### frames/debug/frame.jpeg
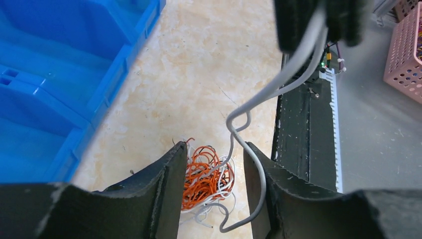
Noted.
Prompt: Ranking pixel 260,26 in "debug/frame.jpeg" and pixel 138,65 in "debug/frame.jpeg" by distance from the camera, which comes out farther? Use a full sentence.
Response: Comparing pixel 260,26 in "debug/frame.jpeg" with pixel 138,65 in "debug/frame.jpeg", the object at greater depth is pixel 260,26 in "debug/frame.jpeg".

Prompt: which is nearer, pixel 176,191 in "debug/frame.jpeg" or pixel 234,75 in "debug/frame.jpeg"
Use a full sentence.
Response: In the comparison between pixel 176,191 in "debug/frame.jpeg" and pixel 234,75 in "debug/frame.jpeg", the closer to the camera is pixel 176,191 in "debug/frame.jpeg".

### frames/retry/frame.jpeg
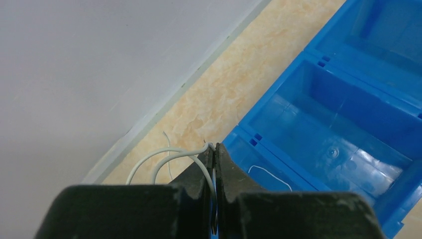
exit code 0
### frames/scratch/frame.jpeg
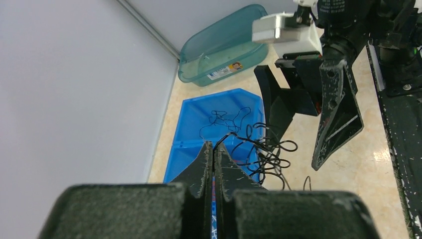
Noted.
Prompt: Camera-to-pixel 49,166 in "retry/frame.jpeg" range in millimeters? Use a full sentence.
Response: From the look of it, pixel 49,166 in "retry/frame.jpeg" is 425 mm from the camera.

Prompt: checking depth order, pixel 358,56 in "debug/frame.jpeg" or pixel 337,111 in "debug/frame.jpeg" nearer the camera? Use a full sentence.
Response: Measured from the camera, the closer of pixel 358,56 in "debug/frame.jpeg" and pixel 337,111 in "debug/frame.jpeg" is pixel 337,111 in "debug/frame.jpeg".

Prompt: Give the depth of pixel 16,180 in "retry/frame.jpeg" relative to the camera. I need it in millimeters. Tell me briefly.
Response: From the lens, pixel 16,180 in "retry/frame.jpeg" is about 394 mm away.

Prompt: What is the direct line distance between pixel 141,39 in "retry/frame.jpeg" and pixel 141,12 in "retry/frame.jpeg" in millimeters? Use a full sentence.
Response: The actual distance between pixel 141,39 in "retry/frame.jpeg" and pixel 141,12 in "retry/frame.jpeg" is close to 48 mm.

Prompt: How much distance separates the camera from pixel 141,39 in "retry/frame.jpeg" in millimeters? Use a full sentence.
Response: The z-distance from the camera to pixel 141,39 in "retry/frame.jpeg" is 390 mm.

